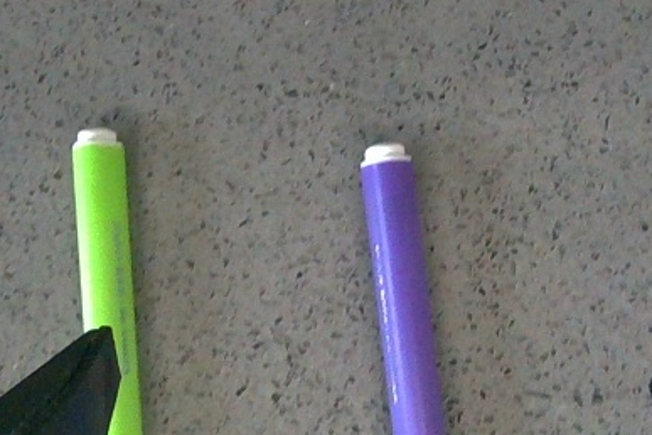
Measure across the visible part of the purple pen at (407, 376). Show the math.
Actual size ≈ 1.4 cm
Opposite edges: (387, 379), (437, 373)
Size in the image = √((437 - 387)² + (379 - 373)²) = 50 px
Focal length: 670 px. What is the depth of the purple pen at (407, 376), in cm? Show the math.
Depth = focal length · actual size / size in the image = 670 · 1.4 / 50 = 18.8 cm
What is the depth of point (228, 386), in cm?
19.9
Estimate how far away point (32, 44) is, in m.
0.212
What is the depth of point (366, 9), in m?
0.206
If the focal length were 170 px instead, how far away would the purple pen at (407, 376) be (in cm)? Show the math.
Depth = focal length · actual size / size in the image = 170 · 1.4 / 50 = 4.8 cm
